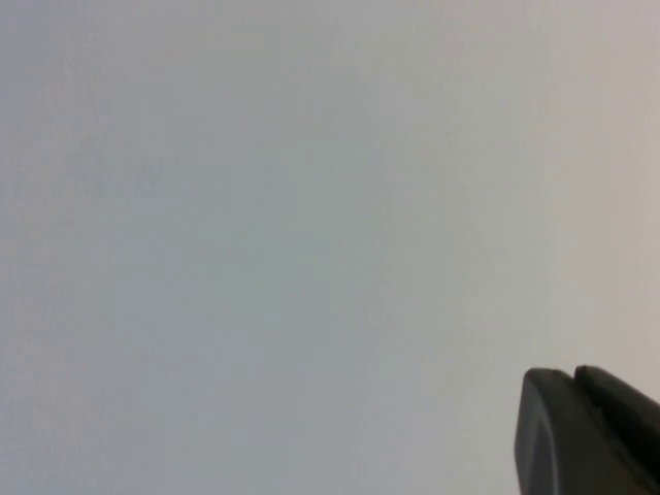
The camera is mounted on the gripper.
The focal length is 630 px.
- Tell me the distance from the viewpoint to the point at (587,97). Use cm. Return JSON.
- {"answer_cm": 32.6}
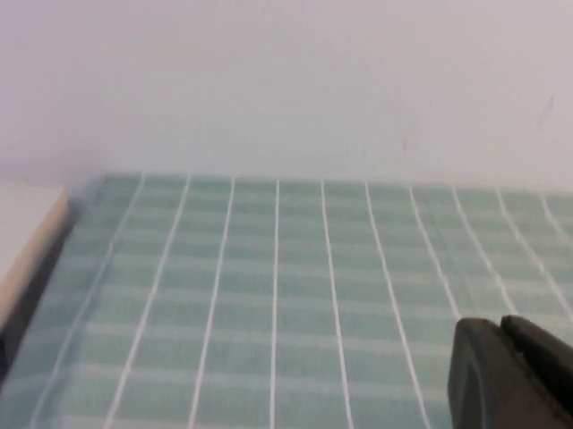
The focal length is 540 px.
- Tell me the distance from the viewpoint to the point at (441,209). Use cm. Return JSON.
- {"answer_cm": 57.9}
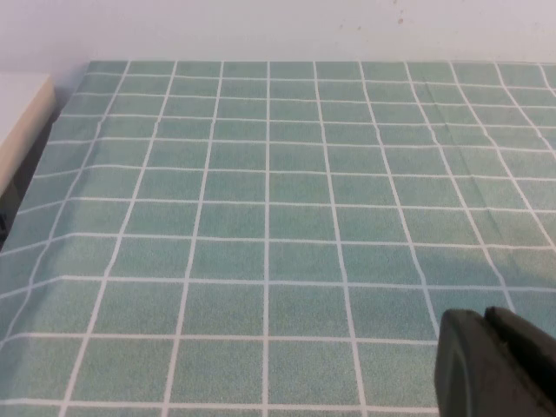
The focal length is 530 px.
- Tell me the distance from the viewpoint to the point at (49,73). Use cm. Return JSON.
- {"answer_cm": 57.3}
